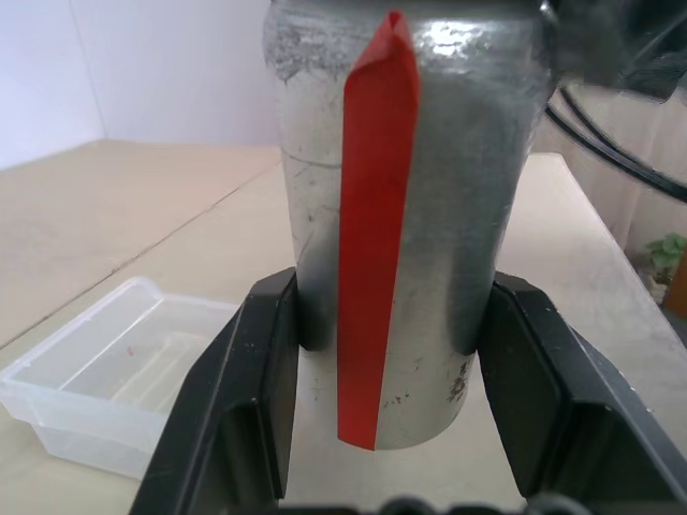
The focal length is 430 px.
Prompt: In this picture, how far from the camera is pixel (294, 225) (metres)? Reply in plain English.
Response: Pixel (294, 225) has a depth from the camera of 0.078 metres.

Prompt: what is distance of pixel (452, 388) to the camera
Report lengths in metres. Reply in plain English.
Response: Along the camera's viewing axis, pixel (452, 388) is 0.092 metres out.

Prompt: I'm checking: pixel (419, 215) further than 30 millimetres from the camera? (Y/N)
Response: Y

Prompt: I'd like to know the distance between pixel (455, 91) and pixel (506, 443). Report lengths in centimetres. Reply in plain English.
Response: The distance separating pixel (455, 91) and pixel (506, 443) is roughly 6.4 centimetres.

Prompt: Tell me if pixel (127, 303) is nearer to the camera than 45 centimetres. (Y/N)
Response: Y

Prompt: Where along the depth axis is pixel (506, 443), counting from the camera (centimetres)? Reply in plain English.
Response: Seen from the camera, pixel (506, 443) lies at a depth of 7.9 centimetres.

